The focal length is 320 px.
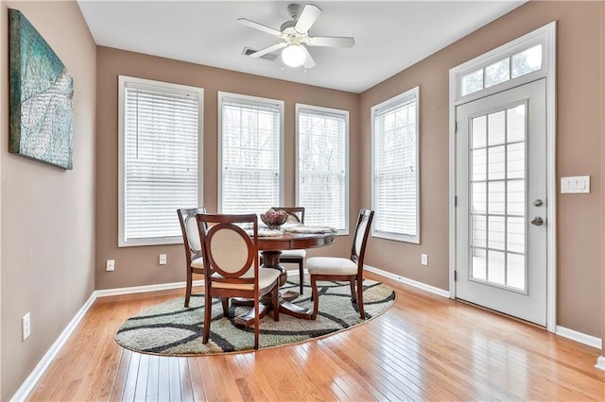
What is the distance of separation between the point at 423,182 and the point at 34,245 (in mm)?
3645

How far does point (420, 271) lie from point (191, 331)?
267 cm

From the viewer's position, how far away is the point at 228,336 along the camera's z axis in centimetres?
234

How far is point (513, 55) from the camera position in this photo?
2799mm

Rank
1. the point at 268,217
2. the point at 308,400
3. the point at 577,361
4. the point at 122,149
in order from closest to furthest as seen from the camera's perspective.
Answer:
the point at 308,400 → the point at 577,361 → the point at 268,217 → the point at 122,149

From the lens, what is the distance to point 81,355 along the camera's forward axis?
2.11 m

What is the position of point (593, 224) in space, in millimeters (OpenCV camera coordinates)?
(2088, 166, 2264)

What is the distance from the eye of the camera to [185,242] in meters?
3.02

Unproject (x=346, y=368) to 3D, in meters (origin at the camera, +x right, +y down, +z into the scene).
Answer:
(0.27, 1.03, 1.94)

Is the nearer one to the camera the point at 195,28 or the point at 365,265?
the point at 195,28

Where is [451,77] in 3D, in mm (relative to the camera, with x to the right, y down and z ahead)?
(1601, -1326, 3389)

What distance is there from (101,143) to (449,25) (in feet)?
12.4

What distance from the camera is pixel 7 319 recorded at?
5.03 ft

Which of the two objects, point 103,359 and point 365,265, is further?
point 365,265

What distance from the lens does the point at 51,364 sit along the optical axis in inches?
78.2

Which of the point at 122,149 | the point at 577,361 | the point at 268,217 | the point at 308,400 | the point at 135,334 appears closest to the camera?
the point at 308,400

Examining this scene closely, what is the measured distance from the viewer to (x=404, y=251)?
408 cm

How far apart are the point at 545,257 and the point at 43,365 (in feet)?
11.9

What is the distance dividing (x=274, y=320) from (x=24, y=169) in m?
1.98

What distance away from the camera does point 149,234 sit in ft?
11.9

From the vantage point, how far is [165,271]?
371 centimetres

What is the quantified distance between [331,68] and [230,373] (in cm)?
354

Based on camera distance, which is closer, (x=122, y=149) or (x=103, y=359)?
(x=103, y=359)
